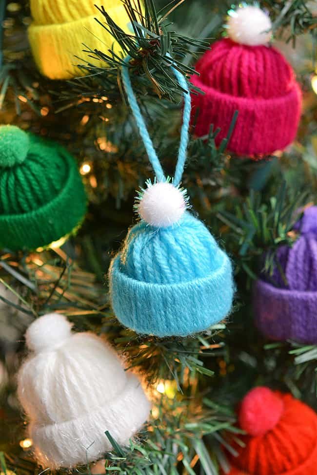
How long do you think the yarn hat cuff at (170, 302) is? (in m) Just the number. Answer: 0.042
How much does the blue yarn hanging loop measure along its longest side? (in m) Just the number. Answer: 0.051
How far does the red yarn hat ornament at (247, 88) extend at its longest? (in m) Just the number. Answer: 0.062
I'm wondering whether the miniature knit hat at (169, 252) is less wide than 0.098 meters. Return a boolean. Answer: true
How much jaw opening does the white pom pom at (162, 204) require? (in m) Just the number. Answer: 0.018
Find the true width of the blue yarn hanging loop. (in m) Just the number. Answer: 0.019
